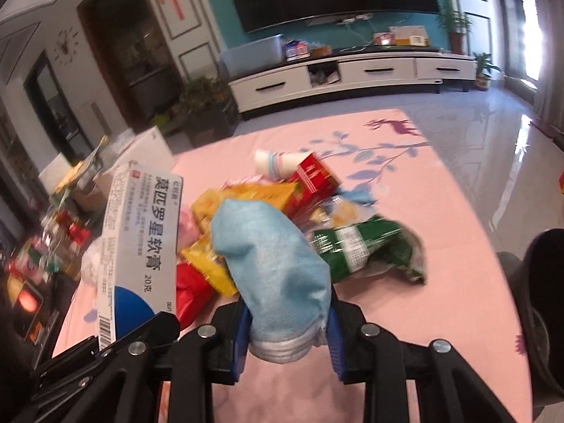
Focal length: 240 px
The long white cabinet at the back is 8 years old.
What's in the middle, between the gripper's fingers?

A light blue cloth

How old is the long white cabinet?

8 years

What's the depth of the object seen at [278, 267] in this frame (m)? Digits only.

0.091

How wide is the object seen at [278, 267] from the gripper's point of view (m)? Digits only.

0.037

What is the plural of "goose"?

Geese

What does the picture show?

A robot gripper holding a soft blue item above a cluttered pink table in a living room.

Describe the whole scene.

A black gripper holds a light blue cloth over a pink-covered table with a pile of colorful wrappers and packets on it. A white box with Chinese writing stands out on the left. Behind the table is a room with a shiny tiled floor, a long white cabinet and some plants.

